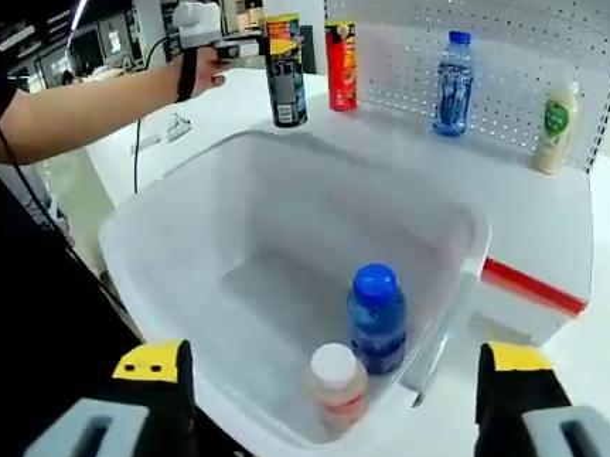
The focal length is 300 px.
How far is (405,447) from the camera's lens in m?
0.301

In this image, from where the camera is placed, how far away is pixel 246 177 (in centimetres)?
50.9

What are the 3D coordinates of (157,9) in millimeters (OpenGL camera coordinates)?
(-3637, 4926, -4918)

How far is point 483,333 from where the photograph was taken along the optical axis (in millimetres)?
392

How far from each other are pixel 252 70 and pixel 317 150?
1.683 m

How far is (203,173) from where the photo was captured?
0.448 m

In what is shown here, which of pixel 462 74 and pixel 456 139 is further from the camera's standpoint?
pixel 456 139

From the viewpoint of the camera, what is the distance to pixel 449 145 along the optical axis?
0.494 m

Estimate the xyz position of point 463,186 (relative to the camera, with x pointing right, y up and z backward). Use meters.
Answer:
(0.242, 0.062, -0.408)

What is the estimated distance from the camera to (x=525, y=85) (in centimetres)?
40.5

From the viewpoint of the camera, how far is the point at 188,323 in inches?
19.04

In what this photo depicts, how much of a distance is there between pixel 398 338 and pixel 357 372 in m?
0.075

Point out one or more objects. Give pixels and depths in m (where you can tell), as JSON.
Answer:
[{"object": "green label", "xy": [556, 128], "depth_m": 0.339}, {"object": "blue water bottle", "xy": [450, 82]}, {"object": "white shopping basket", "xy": [160, 234], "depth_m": 0.422}, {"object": "red can", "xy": [341, 65], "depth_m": 0.571}, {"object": "white-capped bottle", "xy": [336, 382], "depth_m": 0.232}, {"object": "dark can", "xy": [288, 91], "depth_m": 0.484}]

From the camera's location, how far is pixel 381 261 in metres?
0.413

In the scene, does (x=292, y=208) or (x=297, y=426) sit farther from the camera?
(x=292, y=208)

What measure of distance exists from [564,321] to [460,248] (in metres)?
0.230

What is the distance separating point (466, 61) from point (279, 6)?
10.799ft

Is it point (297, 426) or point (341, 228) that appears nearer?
point (297, 426)
